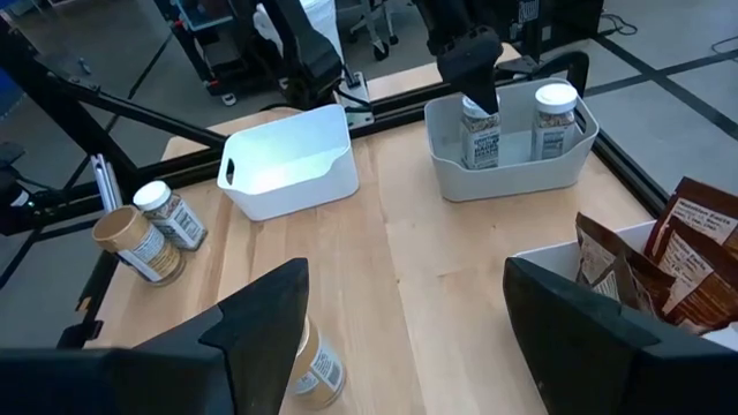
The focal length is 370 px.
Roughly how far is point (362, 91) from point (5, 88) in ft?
13.388

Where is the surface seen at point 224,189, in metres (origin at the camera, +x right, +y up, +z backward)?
(-0.201, 0.027, -0.510)

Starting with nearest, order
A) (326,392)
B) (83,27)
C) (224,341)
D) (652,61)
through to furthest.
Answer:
1. (224,341)
2. (326,392)
3. (652,61)
4. (83,27)

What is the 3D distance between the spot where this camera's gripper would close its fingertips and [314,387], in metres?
0.266

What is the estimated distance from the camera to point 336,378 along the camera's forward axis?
0.351 metres

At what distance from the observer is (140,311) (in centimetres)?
49.8

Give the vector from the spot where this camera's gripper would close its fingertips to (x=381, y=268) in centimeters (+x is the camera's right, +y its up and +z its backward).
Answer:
(0.2, -5.4, -35.0)

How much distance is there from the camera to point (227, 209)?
606 millimetres

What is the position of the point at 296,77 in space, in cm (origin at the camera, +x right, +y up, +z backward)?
(-11.3, 20.2, -56.8)

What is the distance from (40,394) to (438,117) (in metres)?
0.541

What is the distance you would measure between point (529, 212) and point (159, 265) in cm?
48.9

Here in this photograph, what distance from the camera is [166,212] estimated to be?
19.84 inches

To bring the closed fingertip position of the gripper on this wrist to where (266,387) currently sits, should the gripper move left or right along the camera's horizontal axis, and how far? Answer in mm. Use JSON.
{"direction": "left", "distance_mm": 32}

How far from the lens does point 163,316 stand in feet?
1.590

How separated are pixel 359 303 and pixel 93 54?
505.0 centimetres

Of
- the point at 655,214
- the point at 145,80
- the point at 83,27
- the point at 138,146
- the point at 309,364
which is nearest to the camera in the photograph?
the point at 309,364

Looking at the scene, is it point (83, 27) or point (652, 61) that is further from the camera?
point (83, 27)

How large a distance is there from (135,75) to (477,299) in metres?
4.022

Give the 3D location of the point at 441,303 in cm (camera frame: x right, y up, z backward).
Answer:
(7.8, -10.4, -40.9)

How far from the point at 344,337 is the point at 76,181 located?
286.7 cm

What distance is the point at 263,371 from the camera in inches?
2.89

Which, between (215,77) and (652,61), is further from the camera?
(215,77)

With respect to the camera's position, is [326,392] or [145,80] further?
[145,80]

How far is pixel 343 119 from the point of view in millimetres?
598

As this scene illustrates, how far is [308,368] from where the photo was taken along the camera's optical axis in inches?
12.01

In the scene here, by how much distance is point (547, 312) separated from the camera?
8.3 centimetres

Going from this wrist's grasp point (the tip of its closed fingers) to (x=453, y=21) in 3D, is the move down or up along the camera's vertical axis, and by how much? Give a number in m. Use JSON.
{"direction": "up", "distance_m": 0.202}
